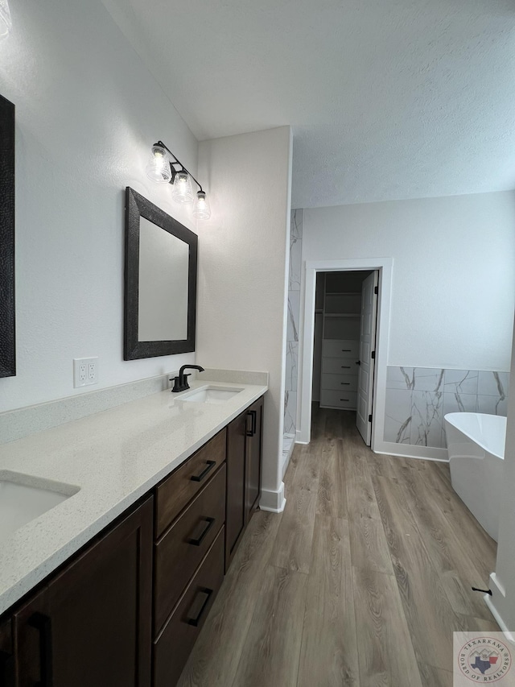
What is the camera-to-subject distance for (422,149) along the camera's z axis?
2.07 metres

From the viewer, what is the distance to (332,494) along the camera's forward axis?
86.3 inches

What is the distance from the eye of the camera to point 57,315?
1.05 m

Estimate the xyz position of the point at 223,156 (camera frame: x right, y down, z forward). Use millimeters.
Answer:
(-240, -1310, 1983)

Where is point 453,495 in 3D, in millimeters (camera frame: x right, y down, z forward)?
(1547, 1201, 2232)

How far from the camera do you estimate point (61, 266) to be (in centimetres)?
106

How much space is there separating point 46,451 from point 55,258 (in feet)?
2.21

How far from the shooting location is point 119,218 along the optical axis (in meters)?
1.33

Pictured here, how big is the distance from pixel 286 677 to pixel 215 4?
8.67 feet

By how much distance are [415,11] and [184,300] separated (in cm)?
175

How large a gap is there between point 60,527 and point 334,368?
171 inches

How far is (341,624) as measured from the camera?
1.21 metres

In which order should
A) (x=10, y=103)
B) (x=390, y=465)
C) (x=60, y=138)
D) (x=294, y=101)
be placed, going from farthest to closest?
(x=390, y=465) > (x=294, y=101) > (x=60, y=138) > (x=10, y=103)

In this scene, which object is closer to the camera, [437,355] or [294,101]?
[294,101]

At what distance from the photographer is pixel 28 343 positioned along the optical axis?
0.96 metres

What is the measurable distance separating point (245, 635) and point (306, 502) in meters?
1.01

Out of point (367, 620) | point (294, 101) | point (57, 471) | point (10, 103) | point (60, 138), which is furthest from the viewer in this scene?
point (294, 101)

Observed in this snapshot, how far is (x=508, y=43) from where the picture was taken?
4.25 ft

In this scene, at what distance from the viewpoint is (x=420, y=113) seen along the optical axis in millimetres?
1732

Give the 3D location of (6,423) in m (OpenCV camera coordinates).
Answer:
(-0.77, 0.25, 0.87)

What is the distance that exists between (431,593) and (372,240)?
2.82m

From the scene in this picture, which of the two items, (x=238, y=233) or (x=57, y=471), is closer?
(x=57, y=471)
